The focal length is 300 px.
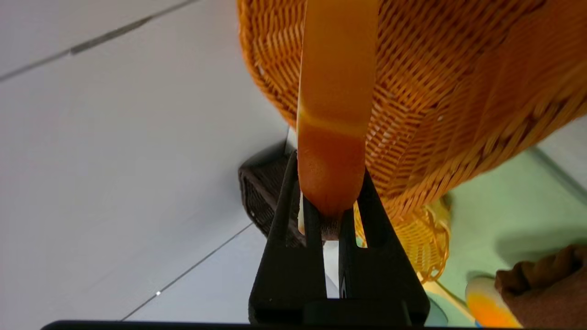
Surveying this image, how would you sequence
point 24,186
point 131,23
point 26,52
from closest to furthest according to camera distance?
1. point 26,52
2. point 131,23
3. point 24,186

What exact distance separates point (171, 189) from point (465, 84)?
36.3 cm

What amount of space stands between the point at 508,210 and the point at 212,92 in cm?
28.6

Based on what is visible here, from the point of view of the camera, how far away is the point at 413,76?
0.227 m

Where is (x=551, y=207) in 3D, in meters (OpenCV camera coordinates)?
(0.184, 0.029, 0.212)

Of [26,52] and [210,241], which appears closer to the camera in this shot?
[26,52]

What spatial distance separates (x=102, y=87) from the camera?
0.688 feet

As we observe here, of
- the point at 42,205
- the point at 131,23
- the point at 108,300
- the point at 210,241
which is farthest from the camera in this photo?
the point at 210,241

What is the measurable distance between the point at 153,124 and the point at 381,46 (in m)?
0.211

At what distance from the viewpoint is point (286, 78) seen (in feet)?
0.891

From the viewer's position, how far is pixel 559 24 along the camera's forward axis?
12.1cm

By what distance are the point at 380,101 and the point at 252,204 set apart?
488mm

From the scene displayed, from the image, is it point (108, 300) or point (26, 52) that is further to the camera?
point (108, 300)

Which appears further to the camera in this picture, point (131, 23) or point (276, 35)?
point (276, 35)

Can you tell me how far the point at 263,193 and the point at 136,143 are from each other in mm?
214

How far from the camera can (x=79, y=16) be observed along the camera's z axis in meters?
0.164

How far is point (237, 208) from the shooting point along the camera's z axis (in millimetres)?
701

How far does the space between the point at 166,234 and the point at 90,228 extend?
0.611 feet

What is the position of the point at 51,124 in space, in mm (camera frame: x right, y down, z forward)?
(-171, -29, 206)

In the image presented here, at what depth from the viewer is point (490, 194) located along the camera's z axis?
0.248 metres

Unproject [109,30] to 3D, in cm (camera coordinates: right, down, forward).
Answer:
(-11.5, -8.4, 18.1)

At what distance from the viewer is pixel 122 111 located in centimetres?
23.9

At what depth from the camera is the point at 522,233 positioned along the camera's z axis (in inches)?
9.59
